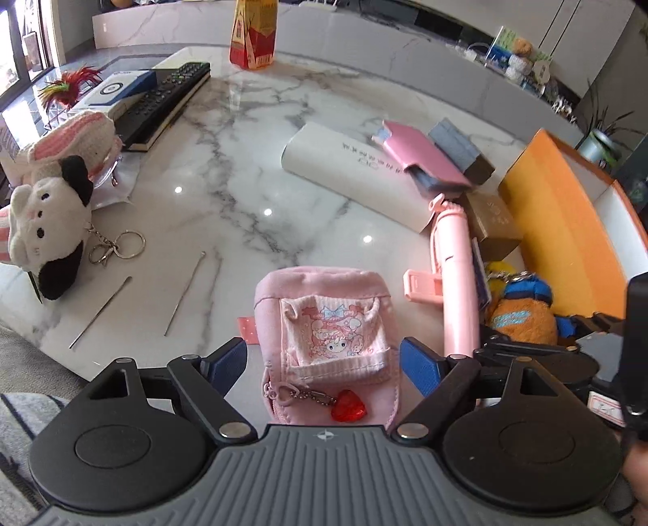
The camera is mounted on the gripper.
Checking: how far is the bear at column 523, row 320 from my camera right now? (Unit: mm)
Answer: 190
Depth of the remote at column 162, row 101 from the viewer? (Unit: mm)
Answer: 276
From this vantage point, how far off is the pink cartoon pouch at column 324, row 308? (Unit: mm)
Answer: 173
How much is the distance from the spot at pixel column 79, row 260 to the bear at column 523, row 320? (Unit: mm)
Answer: 340
